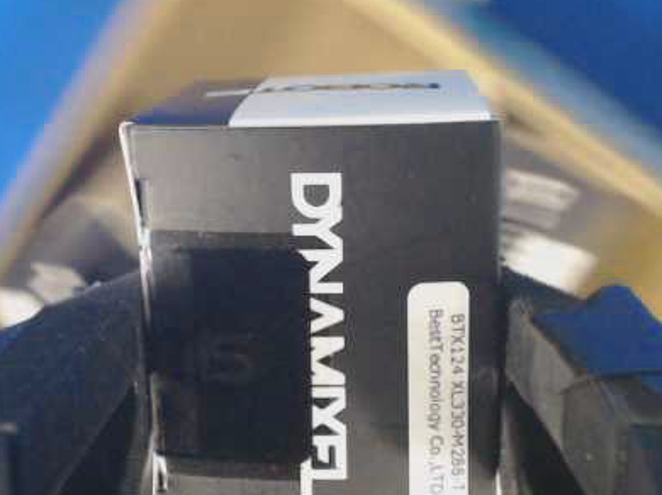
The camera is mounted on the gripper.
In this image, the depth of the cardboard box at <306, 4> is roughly 11.7 inches.
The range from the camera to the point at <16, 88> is 13.7 inches.
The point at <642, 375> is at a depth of 4.1 inches.
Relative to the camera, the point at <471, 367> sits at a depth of 5.3 inches.
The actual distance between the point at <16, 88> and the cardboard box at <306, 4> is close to 4.3 inches.
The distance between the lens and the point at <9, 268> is 12.4 inches.
